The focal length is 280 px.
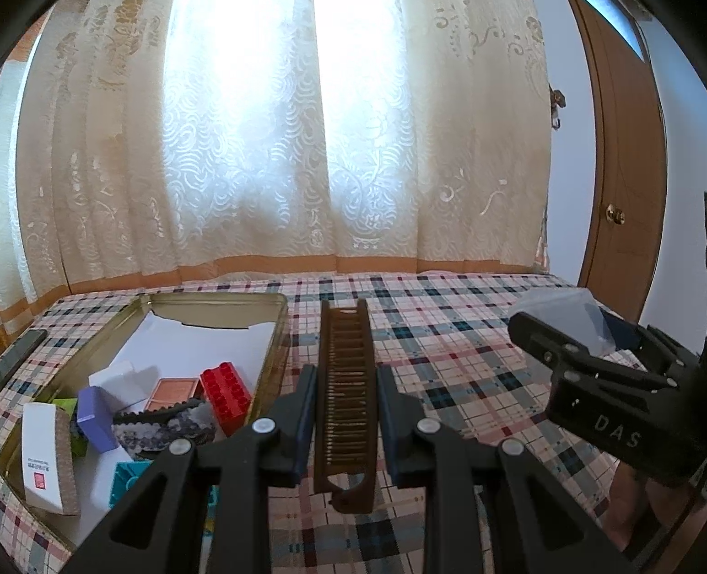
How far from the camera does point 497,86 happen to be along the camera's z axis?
1.198 feet

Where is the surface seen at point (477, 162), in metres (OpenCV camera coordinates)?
(0.222, -0.224, 0.430)

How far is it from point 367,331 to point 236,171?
0.407 metres

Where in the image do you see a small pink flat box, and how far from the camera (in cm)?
[173, 392], 17.5 cm

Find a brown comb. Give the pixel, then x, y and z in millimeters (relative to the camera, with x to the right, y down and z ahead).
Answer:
(347, 392), at (-2, 41, 103)

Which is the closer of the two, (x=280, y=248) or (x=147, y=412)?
(x=147, y=412)

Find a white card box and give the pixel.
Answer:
[45,457]

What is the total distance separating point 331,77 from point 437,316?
39.1cm

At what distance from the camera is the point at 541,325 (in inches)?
4.63

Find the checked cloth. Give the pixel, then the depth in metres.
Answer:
[446, 355], 0.282 metres

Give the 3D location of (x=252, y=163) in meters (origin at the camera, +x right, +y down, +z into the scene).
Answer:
(-0.160, -0.200, 0.399)

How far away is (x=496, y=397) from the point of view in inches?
8.64

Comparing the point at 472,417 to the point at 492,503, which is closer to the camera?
the point at 492,503

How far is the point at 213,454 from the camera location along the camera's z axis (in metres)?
0.062

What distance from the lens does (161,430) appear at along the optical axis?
0.117 metres

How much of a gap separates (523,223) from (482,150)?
18.6 cm

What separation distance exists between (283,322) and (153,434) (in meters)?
0.149

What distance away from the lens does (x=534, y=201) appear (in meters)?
0.481

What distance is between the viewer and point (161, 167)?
13.15 inches

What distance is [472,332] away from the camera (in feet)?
1.060

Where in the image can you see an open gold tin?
(263, 337)

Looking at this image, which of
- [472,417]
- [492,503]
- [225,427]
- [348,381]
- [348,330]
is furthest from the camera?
[472,417]

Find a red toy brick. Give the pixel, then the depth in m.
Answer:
(225, 392), 0.185 m
